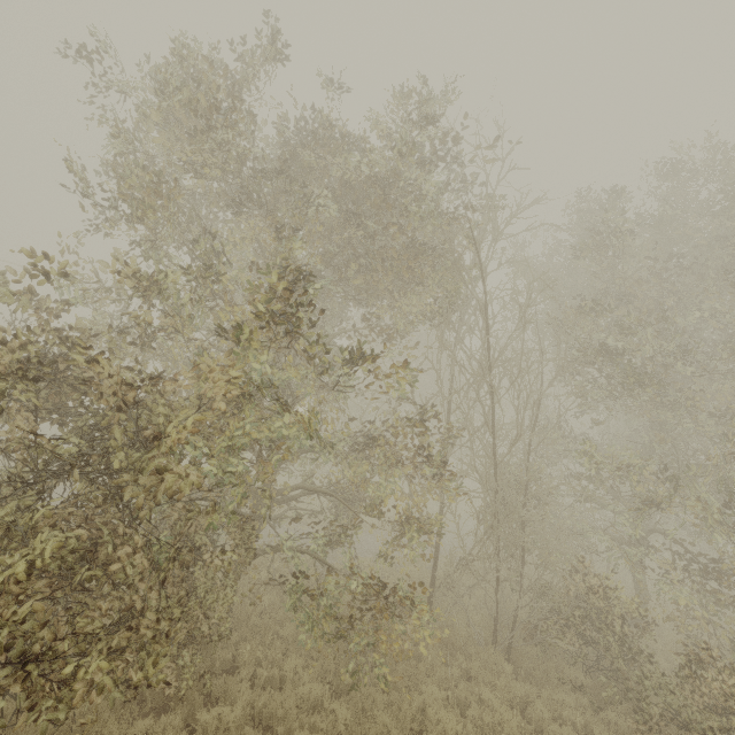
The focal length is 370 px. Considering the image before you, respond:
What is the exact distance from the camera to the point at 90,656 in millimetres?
3998

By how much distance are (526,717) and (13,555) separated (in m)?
9.55

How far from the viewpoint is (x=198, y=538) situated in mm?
5828

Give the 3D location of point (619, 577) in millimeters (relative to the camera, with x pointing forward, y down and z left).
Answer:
(16406, 9357, -11254)

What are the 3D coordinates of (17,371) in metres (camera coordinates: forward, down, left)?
(3.91, 0.04, 3.72)

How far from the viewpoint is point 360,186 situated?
8.12 m

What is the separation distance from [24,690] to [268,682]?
4.35m

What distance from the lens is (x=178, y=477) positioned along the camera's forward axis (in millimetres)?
4121

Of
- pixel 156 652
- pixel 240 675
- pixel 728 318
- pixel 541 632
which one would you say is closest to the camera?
pixel 156 652

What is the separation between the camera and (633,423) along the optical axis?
1266 centimetres

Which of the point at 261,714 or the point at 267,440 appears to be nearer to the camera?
the point at 267,440

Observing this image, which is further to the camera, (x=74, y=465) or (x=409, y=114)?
(x=409, y=114)

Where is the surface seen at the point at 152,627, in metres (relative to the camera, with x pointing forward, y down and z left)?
(4.57, 3.23, 2.68)

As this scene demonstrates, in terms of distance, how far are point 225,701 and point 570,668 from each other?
7.75 m

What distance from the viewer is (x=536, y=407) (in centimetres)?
991

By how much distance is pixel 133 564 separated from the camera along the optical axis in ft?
14.5

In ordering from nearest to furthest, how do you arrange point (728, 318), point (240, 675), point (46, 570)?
point (46, 570) → point (240, 675) → point (728, 318)

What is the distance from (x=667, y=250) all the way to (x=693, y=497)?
863 centimetres

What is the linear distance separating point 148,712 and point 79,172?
8.83 meters

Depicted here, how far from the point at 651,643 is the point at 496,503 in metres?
7.84

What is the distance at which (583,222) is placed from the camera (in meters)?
13.2

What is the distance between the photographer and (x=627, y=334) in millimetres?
9250
